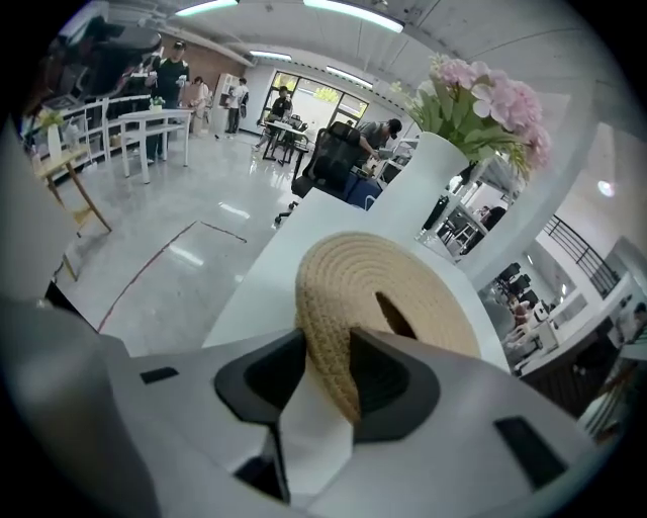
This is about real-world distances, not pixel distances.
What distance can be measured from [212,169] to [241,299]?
2573 millimetres

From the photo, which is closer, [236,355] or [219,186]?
[236,355]

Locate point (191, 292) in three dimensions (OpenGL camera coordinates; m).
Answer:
(-0.819, -0.226, -0.716)

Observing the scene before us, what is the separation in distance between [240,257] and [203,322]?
512mm

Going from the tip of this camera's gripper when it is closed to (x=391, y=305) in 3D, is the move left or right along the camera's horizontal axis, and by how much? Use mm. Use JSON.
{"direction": "right", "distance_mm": 65}

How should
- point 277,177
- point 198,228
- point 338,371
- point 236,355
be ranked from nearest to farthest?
point 236,355 < point 338,371 < point 198,228 < point 277,177

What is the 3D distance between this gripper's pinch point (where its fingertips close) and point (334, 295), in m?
0.026

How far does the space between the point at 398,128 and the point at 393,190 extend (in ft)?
6.847

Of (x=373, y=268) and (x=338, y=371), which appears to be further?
(x=373, y=268)

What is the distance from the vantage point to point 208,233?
1036 mm

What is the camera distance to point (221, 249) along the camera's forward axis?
1.002 metres

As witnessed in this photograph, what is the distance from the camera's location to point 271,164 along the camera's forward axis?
8.601 feet

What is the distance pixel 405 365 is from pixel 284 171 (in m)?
3.149

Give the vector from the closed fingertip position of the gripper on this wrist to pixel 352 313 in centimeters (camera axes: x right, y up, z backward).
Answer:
(2.4, 1.0, -0.1)

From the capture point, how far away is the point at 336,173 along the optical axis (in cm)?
147.3

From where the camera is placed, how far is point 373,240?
15.7cm

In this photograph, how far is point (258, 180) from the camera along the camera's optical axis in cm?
196.3

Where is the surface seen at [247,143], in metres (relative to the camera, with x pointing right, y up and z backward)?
(-2.165, 2.979, -3.231)

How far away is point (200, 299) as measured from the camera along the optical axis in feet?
2.367

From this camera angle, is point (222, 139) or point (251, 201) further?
point (222, 139)

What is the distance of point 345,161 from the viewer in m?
1.418

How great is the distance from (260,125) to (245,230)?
17.813 ft

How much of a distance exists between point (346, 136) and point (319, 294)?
1.700m

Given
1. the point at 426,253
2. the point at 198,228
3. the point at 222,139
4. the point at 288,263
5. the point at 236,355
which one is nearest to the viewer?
the point at 236,355

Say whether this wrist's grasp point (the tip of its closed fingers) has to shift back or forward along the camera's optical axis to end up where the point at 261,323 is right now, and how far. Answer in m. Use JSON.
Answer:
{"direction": "forward", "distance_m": 0.041}

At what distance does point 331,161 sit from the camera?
55.49 inches

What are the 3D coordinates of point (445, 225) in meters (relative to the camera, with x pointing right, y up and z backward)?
(2.577, 0.662, -2.856)
